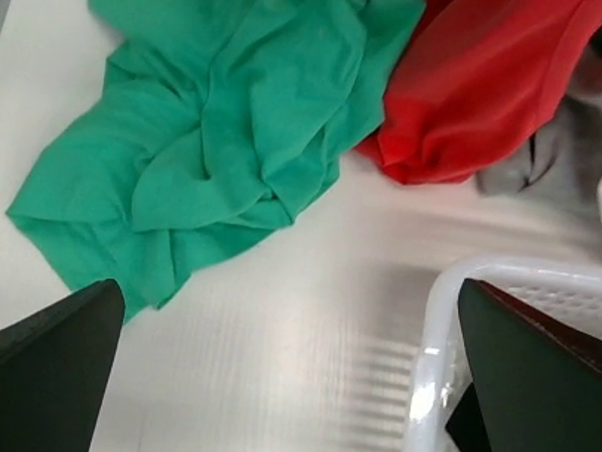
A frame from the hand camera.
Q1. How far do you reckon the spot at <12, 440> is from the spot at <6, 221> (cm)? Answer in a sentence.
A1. distance from the spot at <12, 440> to the spot at <6, 221> is roughly 35.3 cm

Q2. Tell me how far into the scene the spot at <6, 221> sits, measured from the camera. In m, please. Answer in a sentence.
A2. The distance between the lens and the spot at <6, 221> is 0.405 m.

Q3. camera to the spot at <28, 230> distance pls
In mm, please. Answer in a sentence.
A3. The range from the camera to the spot at <28, 230> is 399 mm.

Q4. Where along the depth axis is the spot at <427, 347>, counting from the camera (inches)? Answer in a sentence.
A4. From where the picture was taken, the spot at <427, 347> is about 11.9 in away.

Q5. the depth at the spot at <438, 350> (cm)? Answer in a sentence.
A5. The spot at <438, 350> sits 30.2 cm from the camera.

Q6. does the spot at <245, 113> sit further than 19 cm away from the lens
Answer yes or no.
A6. yes

